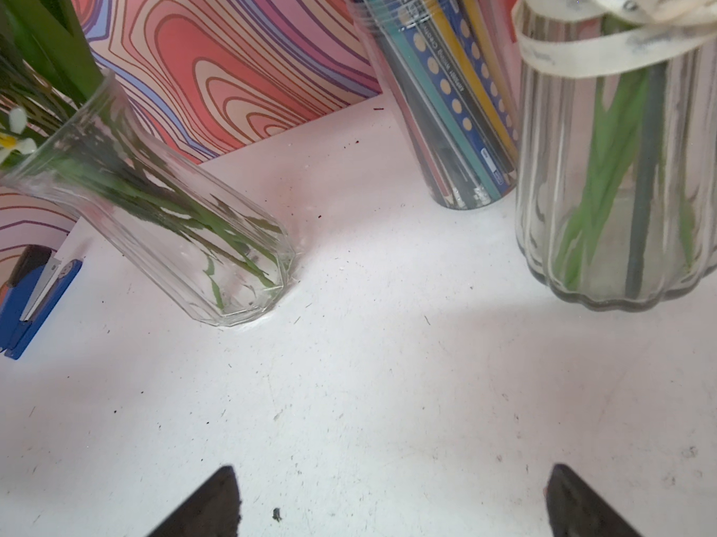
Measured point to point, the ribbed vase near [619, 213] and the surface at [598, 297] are 0.06 metres apart.
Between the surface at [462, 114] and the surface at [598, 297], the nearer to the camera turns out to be the surface at [598, 297].
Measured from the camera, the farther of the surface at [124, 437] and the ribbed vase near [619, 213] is the surface at [124, 437].
